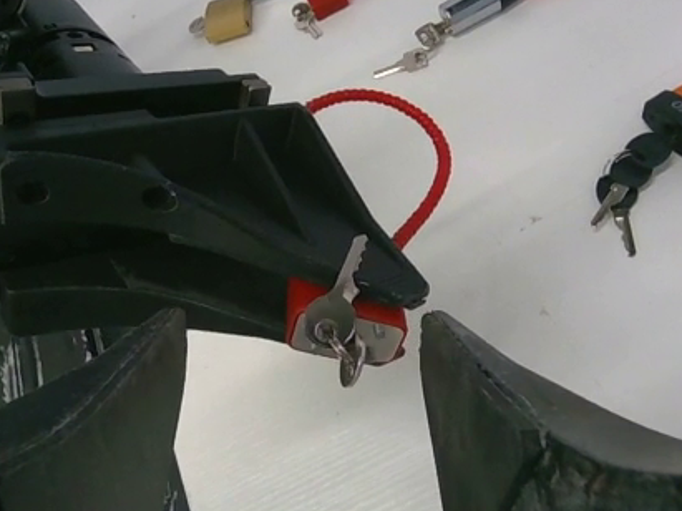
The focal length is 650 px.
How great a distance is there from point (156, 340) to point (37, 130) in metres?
0.083

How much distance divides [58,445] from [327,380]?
1.070ft

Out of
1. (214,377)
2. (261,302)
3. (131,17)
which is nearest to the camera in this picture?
(261,302)

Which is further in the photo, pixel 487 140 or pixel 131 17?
pixel 131 17

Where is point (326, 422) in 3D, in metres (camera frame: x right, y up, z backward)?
(-0.009, -0.098, -0.383)

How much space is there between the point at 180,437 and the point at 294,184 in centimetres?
26.0

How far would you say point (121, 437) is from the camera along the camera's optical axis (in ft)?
0.318

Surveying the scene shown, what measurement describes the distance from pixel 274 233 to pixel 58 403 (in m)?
0.101

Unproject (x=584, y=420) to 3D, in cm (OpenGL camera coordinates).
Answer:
(3.1, -2.1, -8.6)

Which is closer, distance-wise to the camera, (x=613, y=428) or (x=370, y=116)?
(x=613, y=428)

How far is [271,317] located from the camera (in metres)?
0.198

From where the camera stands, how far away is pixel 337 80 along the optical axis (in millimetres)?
508

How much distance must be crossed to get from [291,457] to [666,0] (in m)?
0.389

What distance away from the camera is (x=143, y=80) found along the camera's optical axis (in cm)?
19.5

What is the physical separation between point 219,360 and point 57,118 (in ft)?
0.886

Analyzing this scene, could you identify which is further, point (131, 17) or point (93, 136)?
point (131, 17)

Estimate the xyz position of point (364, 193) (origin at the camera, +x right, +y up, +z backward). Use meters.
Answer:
(0.015, 0.043, -0.450)

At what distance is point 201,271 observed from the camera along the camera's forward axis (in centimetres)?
20.4

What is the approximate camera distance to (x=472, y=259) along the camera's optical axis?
0.402m

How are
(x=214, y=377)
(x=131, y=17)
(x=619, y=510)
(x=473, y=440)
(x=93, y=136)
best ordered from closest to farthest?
(x=619, y=510)
(x=473, y=440)
(x=93, y=136)
(x=214, y=377)
(x=131, y=17)

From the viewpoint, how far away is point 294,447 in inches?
15.03

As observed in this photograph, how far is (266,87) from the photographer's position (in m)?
0.216

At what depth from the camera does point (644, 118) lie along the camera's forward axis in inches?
15.74
